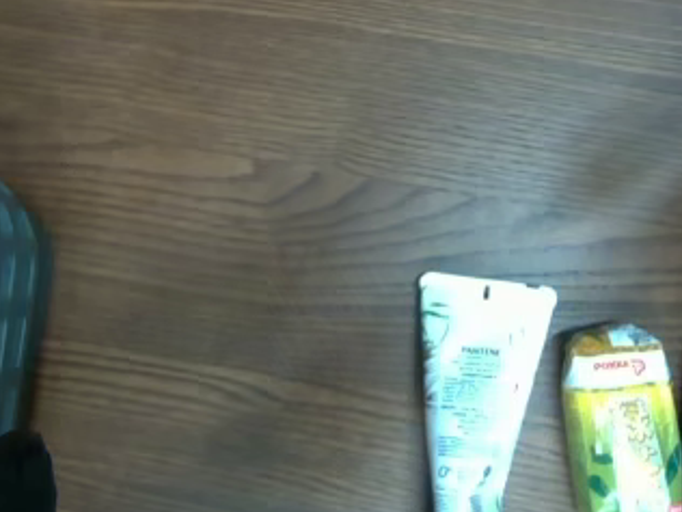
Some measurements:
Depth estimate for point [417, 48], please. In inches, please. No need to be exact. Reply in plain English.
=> Point [417, 48] appears at a camera distance of 16 in.
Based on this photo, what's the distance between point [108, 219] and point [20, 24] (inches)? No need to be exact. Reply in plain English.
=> A string stretched from point [108, 219] to point [20, 24] would measure 5 in.
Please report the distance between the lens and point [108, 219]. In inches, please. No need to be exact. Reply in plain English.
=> From the lens, point [108, 219] is about 17 in away.
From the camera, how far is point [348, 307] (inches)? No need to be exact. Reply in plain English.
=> Point [348, 307] lies at roughly 16 in from the camera.
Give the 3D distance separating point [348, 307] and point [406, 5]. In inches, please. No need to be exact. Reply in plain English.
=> The actual distance between point [348, 307] and point [406, 5] is close to 7 in.
